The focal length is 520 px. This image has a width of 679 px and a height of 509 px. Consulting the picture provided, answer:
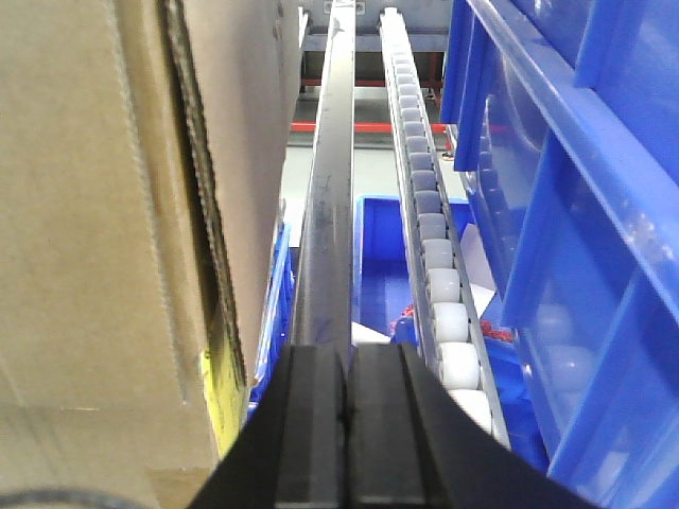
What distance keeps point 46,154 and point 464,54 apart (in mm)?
455

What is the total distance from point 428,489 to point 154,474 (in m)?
0.164

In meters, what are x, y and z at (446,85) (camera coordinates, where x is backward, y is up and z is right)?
(-0.598, 0.175, 0.122)

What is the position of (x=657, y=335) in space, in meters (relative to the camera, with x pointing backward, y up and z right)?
(-0.185, -0.034, 0.111)

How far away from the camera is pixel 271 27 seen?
0.906 ft

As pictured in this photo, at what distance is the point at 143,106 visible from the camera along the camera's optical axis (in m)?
0.126

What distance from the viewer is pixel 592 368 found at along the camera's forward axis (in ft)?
0.743

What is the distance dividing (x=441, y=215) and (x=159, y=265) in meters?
0.354

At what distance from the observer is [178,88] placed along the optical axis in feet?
0.447

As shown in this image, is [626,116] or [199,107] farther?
[626,116]

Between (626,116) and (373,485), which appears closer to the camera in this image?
(373,485)

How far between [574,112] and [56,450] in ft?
0.766

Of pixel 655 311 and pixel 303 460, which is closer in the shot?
pixel 303 460

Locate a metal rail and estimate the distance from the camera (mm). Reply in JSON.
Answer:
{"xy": [328, 212], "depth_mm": 411}

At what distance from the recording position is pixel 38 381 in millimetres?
164

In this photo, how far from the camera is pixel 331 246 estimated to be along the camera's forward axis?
37.3cm

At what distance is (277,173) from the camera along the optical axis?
308 millimetres

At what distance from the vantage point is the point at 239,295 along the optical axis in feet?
0.628

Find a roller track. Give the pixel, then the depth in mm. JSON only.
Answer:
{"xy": [430, 244], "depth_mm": 436}
